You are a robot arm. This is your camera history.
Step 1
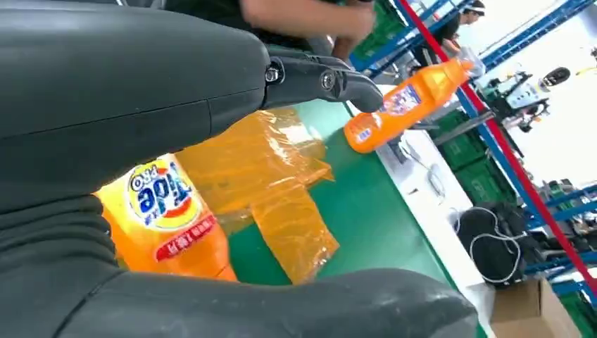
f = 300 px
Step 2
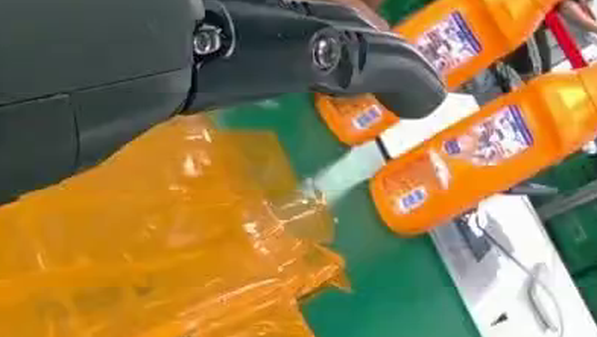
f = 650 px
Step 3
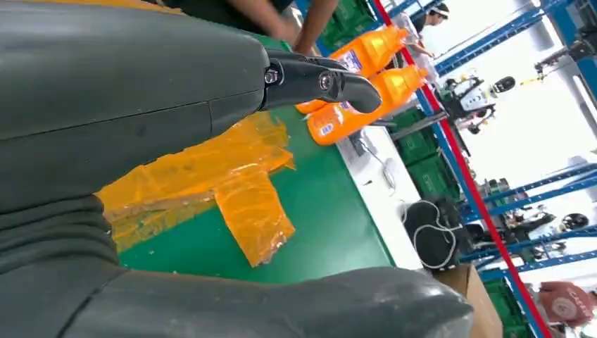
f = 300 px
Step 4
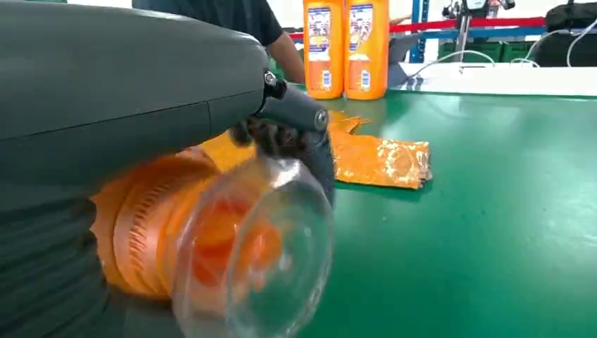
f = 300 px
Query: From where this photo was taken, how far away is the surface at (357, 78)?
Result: 0.651 meters
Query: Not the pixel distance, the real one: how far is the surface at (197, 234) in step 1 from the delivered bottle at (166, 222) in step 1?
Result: 0.028 meters
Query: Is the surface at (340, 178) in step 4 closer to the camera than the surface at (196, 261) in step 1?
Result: Nope
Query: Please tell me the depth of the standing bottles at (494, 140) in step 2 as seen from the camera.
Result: 0.688 meters
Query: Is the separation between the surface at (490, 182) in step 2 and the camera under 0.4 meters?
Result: Nope
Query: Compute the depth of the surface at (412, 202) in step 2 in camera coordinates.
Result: 0.731 meters
